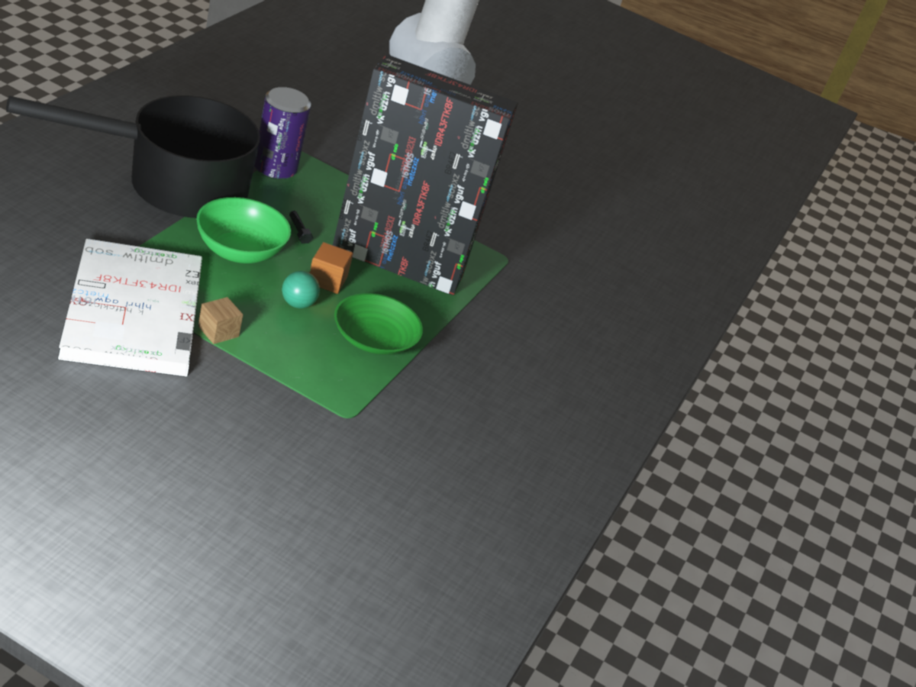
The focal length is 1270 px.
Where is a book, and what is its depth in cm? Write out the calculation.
Position in the image: (132, 308)
Edge pixels: (72, 299), (194, 315)
Size in pixels = √((194 - 72)² + (315 - 299)²) = 123 px
Physical size ≈ 14.6 cm
Depth = focal length · physical size / size in pixels = 1270 · 14.6 / 123 = 150.7 cm
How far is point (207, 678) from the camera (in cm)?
119.8
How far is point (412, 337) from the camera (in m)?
1.646
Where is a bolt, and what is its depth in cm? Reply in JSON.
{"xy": [301, 230], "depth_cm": 176.1}
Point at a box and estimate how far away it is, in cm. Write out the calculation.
Position in the image: (421, 172)
Edge pixels: (354, 153), (487, 196)
Size in pixels = √((487 - 354)² + (196 - 153)²) = 140 px
Physical size ≈ 18.6 cm
Depth = focal length · physical size / size in pixels = 1270 · 18.6 / 140 = 168.7 cm
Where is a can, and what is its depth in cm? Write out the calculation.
Position in the image: (282, 133)
Edge pixels: (272, 177), (290, 88)
Size in pixels = √((290 - 272)² + (177 - 88)²) = 91 px
Physical size ≈ 13.2 cm
Depth = focal length · physical size / size in pixels = 1270 · 13.2 / 91 = 184.2 cm
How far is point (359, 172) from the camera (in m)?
1.691
